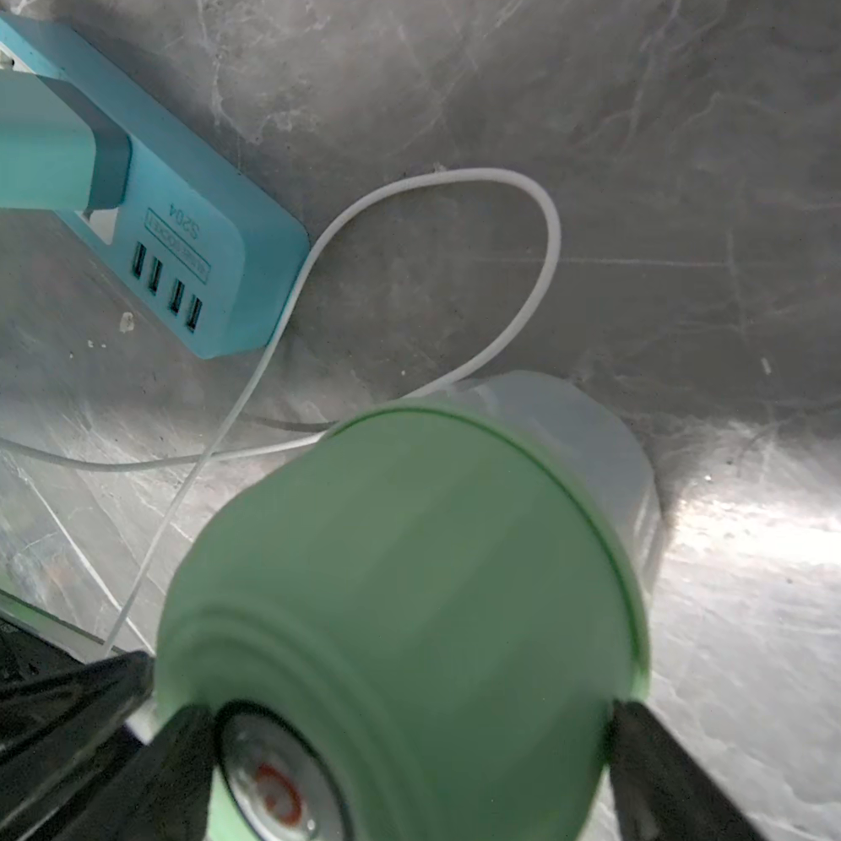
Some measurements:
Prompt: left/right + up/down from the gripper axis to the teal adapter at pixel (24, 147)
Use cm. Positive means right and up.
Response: [-11.2, 7.8]

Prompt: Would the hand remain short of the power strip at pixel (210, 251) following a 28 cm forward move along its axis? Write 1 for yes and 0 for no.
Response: 0

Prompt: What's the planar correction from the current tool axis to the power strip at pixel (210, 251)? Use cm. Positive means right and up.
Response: [-6.2, 4.9]

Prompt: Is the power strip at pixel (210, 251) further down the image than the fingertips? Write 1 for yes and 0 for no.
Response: 0

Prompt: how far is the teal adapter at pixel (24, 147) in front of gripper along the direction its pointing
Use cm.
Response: 12.0

